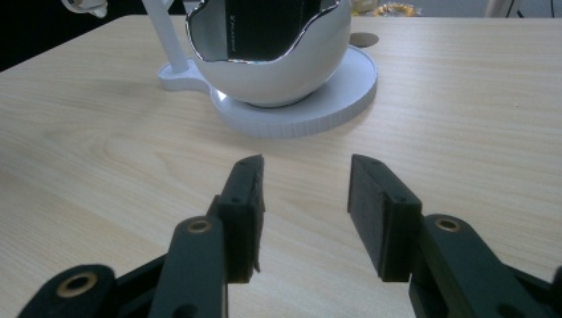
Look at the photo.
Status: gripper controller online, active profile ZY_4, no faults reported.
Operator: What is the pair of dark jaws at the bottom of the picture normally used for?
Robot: Gripping and picking up objects
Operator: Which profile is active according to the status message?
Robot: ZY_4
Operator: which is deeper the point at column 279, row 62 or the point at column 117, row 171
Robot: Farther: the point at column 117, row 171
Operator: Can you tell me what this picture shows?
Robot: Two dark gripper fingers reach over a light wood-look table, with a rounded white object holding something black on a pale round base in front of them.
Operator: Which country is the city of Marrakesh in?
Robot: Morocco
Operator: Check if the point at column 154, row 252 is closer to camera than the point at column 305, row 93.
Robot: yes
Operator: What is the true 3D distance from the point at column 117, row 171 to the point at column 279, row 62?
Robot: They're about 16.9 centimetres apart.
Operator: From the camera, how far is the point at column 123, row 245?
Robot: The camera is 19.3 centimetres from the point at column 123, row 245.
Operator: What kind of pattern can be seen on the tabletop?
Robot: The tabletop has a pale wood-grain pattern.
